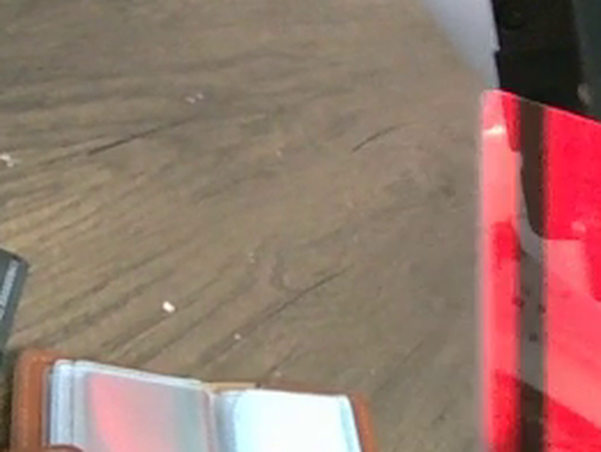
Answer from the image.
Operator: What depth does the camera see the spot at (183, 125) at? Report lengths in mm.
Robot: 462 mm.
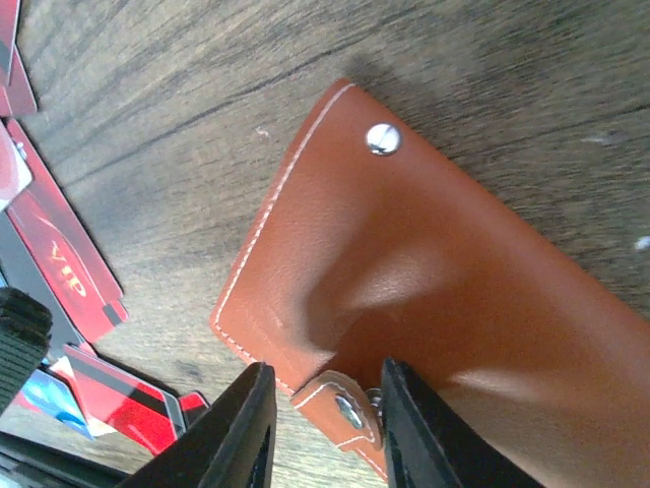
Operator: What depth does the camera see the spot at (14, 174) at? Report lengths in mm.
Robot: 177 mm.
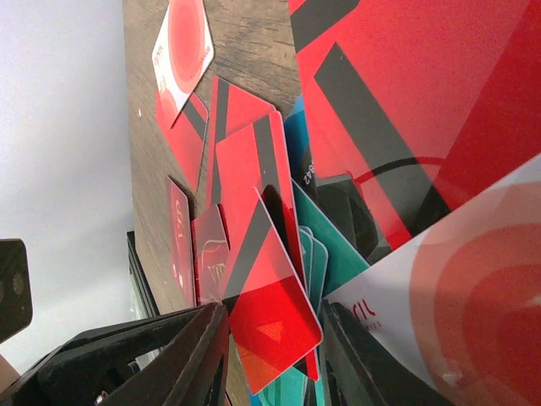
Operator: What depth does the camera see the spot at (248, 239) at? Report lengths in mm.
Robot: 128 mm.
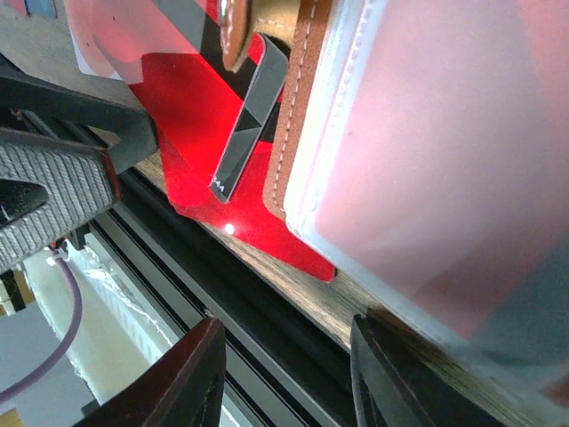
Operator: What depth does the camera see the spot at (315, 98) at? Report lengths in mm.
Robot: 71 mm.
